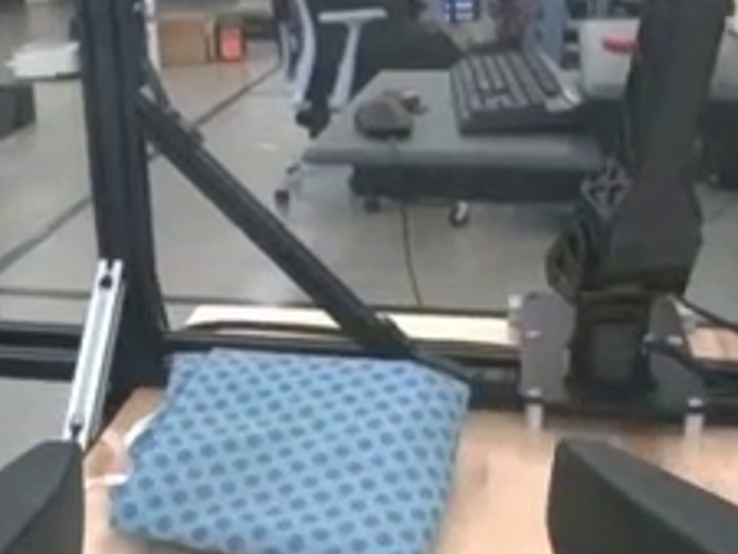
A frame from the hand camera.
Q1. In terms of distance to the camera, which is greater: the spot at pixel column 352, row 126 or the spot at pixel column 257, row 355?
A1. spot at pixel column 352, row 126

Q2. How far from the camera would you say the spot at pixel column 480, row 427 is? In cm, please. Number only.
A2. 79.2

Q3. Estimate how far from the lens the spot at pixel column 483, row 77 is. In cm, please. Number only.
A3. 165.9

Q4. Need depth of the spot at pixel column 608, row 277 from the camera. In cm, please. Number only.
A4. 76.1

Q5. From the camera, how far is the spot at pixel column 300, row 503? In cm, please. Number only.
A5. 63.6

